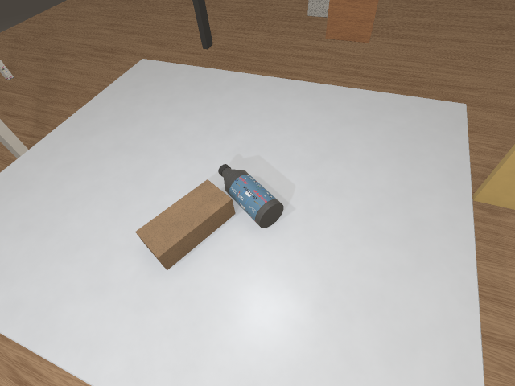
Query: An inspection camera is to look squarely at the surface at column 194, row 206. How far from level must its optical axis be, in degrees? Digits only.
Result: 90
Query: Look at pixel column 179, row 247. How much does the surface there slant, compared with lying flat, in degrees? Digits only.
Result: 90
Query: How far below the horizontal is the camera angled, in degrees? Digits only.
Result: 51
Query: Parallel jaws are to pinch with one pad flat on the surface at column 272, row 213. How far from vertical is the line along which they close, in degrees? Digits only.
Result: 90
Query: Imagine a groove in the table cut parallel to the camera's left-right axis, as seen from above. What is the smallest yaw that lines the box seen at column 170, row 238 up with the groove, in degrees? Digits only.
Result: 45
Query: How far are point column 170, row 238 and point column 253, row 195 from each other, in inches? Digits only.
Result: 7
